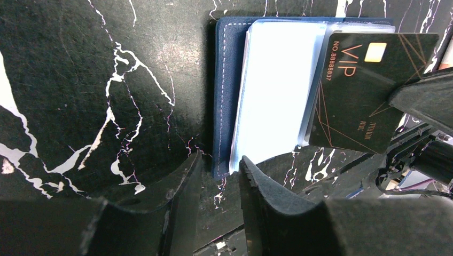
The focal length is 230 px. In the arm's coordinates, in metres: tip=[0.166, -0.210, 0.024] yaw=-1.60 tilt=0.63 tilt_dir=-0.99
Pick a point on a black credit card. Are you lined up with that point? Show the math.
Black credit card: pixel (375, 62)
Going straight down, the gripper lands at: (214, 153)
Offset right in the image ≈ 0.087 m
Offset up in the image ≈ 0.057 m
Image right, in the arm's axes = (cos(yaw), sin(yaw)) = (cos(-1.60), sin(-1.60)) = (-0.029, -1.000)
Image up, in the arm's axes = (-sin(yaw), cos(yaw)) = (1.000, -0.029)
Move = offset right · image right + offset up · image up = 0.087 · (-0.029, -1.000) + 0.057 · (1.000, -0.029) = (0.054, -0.089) m
Goal = tip + move = (0.166, -0.210) + (0.054, -0.089) = (0.220, -0.299) m
Distance to move = √(0.054² + (-0.089)²) = 0.104 m
Lined up (within 0.02 m)? 0.104 ≥ 0.02, so no
